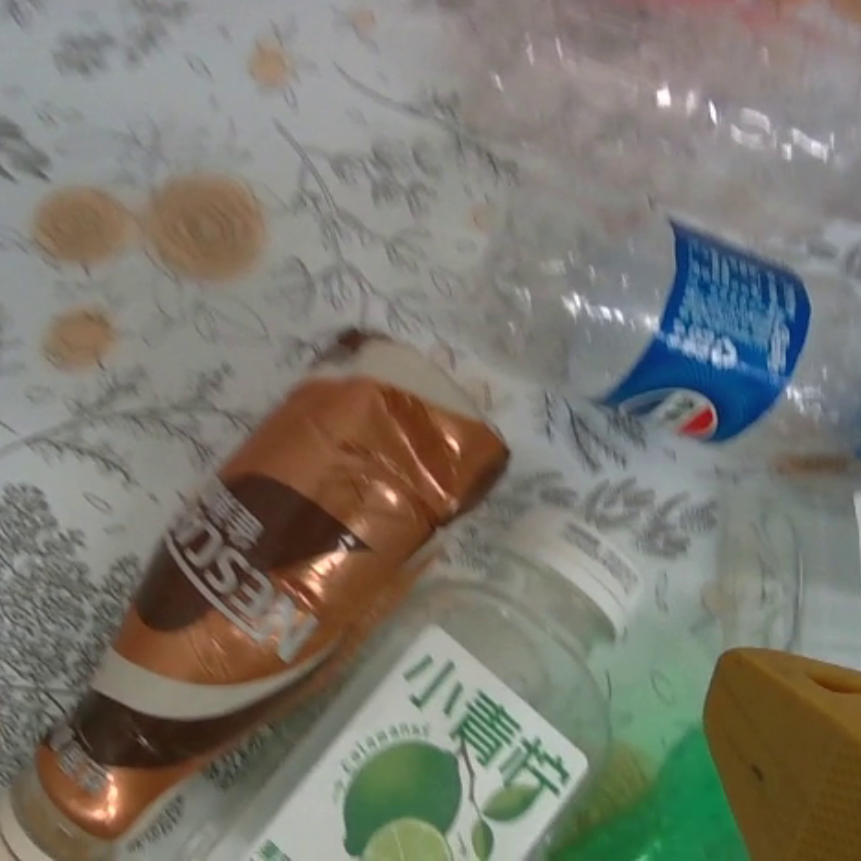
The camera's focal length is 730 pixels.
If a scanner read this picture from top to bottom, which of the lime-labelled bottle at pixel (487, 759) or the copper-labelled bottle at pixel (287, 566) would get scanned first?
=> the copper-labelled bottle
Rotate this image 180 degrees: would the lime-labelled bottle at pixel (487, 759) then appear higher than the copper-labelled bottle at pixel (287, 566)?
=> yes
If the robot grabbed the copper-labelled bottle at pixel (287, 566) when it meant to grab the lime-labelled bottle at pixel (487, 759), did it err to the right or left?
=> left
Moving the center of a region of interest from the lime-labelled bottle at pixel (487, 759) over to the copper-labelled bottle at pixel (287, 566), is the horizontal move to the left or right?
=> left
